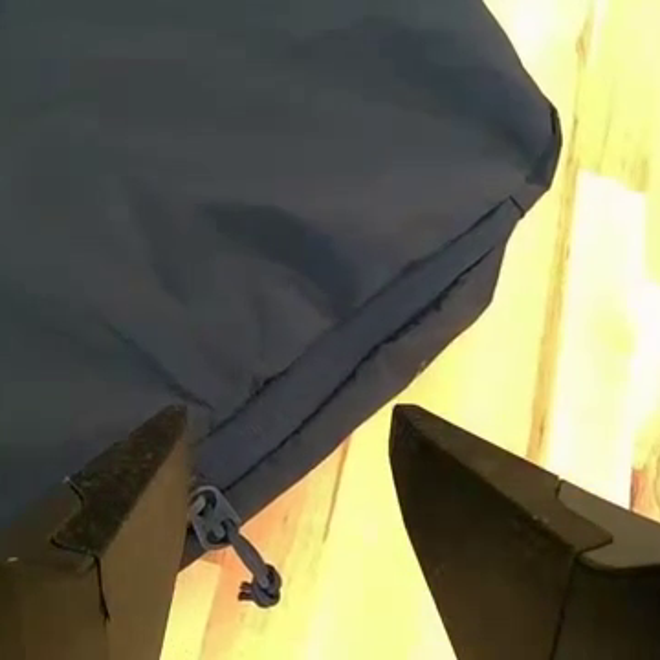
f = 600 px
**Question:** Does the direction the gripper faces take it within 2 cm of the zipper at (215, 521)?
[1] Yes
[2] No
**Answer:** [2] No

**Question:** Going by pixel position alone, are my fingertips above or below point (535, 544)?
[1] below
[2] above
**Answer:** [2] above

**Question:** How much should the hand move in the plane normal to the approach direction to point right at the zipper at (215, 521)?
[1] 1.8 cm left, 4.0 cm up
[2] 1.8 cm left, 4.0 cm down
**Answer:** [2] 1.8 cm left, 4.0 cm down

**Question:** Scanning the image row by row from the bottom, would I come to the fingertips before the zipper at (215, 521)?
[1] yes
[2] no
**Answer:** [2] no

